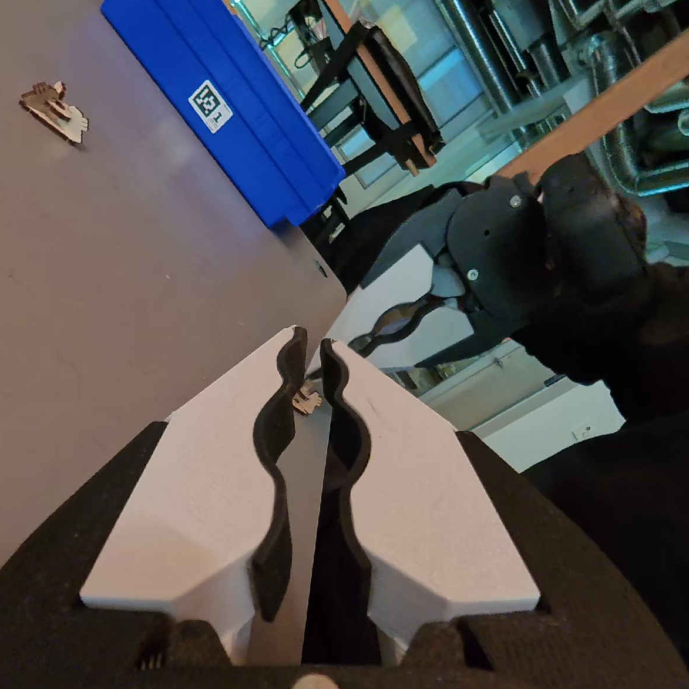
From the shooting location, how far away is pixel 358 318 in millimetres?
279

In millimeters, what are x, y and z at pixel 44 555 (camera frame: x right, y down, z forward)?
(-45, 31, 65)

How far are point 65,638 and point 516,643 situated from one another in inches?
2.24

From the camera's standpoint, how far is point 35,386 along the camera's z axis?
14.3cm

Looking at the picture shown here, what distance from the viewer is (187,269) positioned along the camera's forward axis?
297mm

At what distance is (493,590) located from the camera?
2.53 inches

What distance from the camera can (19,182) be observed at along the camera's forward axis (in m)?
0.202

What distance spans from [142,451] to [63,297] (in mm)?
125

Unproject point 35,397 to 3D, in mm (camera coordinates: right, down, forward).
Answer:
(-97, 17, 141)

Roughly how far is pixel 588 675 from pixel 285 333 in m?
0.096

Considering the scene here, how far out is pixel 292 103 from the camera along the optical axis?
1.636 ft

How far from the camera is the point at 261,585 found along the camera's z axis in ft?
0.223

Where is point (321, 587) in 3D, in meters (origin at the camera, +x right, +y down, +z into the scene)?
(-0.012, 0.115, 0.213)

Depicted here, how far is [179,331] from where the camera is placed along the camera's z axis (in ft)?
0.786

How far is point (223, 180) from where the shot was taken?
1.663 ft

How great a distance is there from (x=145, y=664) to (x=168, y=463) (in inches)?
1.37
